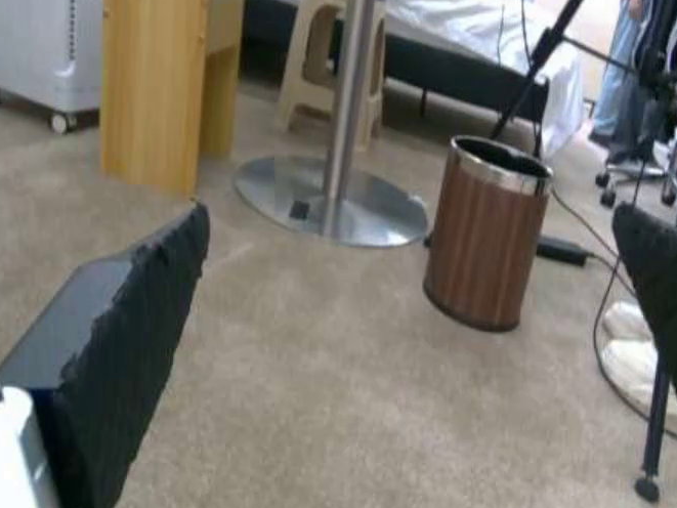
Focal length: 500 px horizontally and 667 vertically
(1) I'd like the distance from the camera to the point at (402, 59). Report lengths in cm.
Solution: The depth is 237.9 cm.
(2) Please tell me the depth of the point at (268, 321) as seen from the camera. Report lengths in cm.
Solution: That's 90.6 cm.
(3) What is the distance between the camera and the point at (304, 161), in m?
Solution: It's 1.662 m away.
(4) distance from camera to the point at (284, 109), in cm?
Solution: It's roughly 200.2 cm from the lens.
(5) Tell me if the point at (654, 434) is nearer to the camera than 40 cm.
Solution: no
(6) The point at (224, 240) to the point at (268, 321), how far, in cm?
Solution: Just about 27.1 cm.
